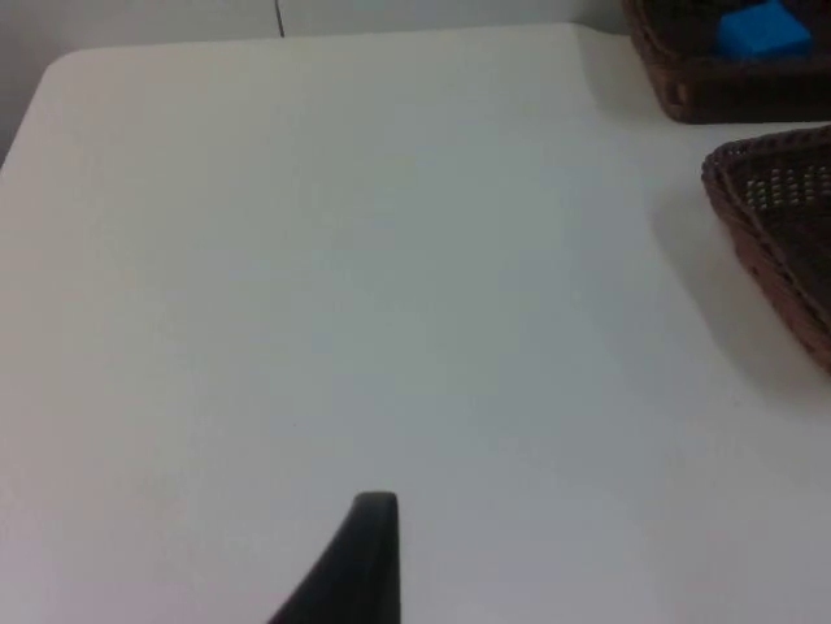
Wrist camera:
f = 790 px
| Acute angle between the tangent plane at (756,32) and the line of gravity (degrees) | 84 |
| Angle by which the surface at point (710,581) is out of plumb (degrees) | 90 |
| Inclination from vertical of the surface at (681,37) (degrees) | 89 |
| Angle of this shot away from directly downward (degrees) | 41 |
